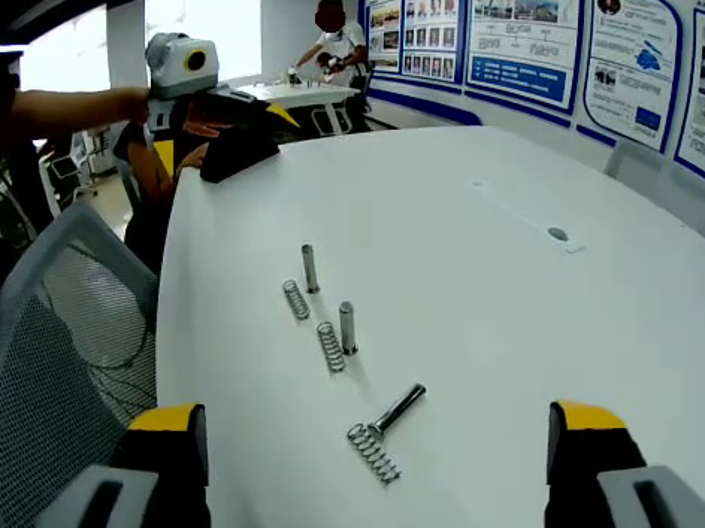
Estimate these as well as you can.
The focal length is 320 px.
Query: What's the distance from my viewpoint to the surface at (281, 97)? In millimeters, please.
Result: About 1977 millimeters
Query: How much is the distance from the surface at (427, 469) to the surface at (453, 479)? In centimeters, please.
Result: About 2.1 centimeters
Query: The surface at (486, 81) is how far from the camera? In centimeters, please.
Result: About 229.0 centimeters
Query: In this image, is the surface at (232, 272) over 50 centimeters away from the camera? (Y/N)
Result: N
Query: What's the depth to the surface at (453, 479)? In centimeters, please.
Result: About 18.3 centimeters
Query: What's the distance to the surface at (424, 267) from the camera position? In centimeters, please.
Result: About 38.7 centimeters
